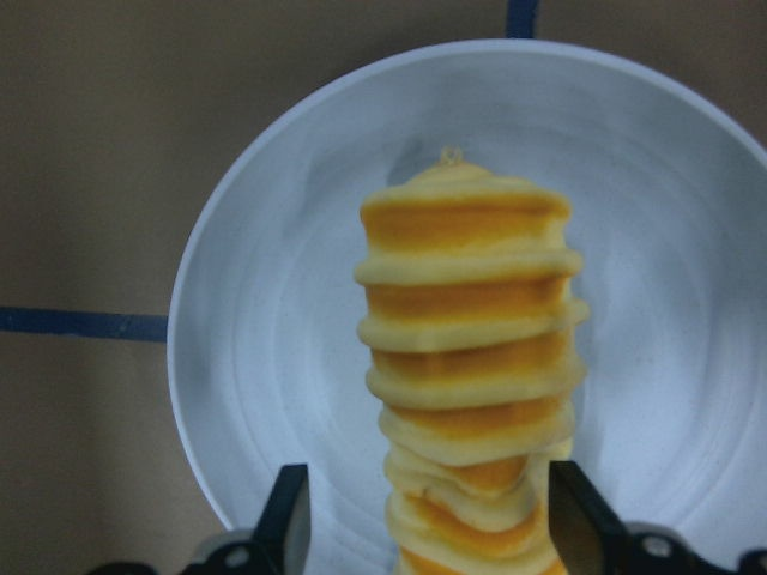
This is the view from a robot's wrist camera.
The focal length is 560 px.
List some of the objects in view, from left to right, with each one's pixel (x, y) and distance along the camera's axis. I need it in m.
- white plate: [267, 364]; 0.198 m
- yellow spiral bread: [466, 272]; 0.143 m

